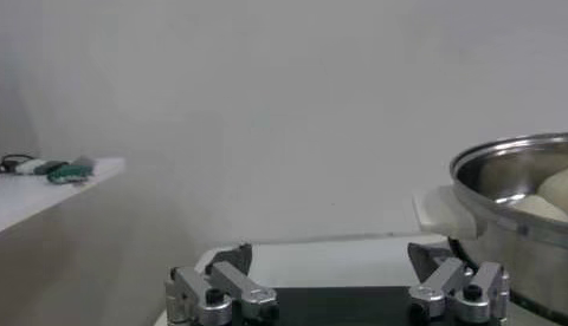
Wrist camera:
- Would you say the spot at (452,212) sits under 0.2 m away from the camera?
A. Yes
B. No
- B. No
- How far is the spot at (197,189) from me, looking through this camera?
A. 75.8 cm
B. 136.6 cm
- A. 75.8 cm
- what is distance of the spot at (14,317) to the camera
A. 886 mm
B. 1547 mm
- A. 886 mm
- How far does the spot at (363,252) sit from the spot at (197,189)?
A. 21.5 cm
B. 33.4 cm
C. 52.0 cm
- B. 33.4 cm
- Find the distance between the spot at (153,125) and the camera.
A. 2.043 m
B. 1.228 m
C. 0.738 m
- C. 0.738 m
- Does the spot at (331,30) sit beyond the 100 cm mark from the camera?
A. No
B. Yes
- A. No
